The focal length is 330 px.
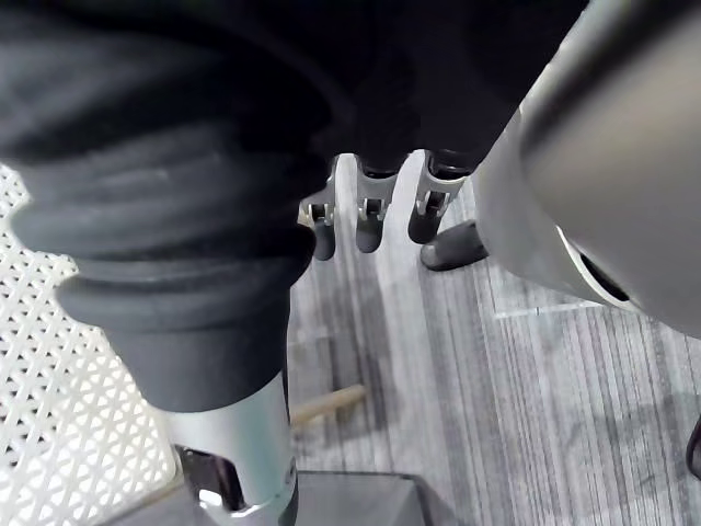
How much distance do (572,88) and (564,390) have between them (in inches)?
20.88

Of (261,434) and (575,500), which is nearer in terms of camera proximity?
(261,434)

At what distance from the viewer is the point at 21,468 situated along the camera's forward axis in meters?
0.193

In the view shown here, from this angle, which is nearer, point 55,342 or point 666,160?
point 666,160

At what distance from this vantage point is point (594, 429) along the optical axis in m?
0.495

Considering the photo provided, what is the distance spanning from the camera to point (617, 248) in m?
0.132

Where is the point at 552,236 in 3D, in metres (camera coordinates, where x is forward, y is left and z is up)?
(0.193, -0.124, 0.023)

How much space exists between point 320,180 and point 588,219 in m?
0.131

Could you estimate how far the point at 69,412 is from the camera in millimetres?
227

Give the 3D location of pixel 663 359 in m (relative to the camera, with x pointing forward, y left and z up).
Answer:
(0.466, -0.461, -0.120)

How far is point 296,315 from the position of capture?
2.311 ft

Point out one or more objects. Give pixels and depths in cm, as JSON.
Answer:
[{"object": "chair leg", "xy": [319, 404], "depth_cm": 48.7}]

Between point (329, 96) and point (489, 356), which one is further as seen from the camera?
point (489, 356)

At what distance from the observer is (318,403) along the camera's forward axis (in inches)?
19.25

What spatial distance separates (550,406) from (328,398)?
34.8 cm

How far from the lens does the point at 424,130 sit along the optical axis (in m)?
0.093

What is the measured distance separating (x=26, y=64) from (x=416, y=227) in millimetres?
169

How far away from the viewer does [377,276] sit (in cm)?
63.2
